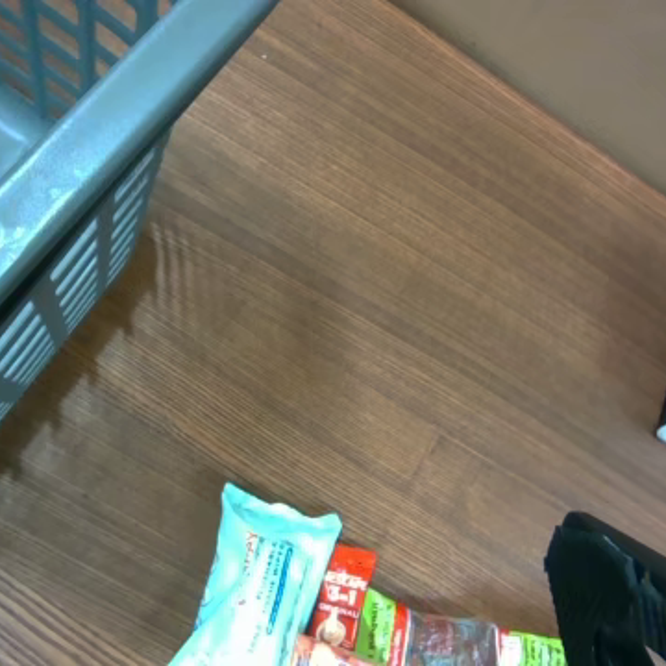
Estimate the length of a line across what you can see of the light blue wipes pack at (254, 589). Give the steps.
Physical size ≈ 6.6 cm
Endpoints: (209, 576), (312, 607)
Size in pixels = sqrt((312 - 209)^2 + (607 - 576)^2) = 108 px
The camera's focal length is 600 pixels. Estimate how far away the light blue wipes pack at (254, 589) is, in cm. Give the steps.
Distance = focal length * physical size / size in pixels = 600 * 6.6 / 108 = 36.7 cm
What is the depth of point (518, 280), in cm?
45.3
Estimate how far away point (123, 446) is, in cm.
37.9
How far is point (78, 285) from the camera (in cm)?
27.0
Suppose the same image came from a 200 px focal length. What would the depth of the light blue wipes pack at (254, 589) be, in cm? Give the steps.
Distance = focal length * physical size / size in pixels = 200 * 6.6 / 108 = 12.2 cm
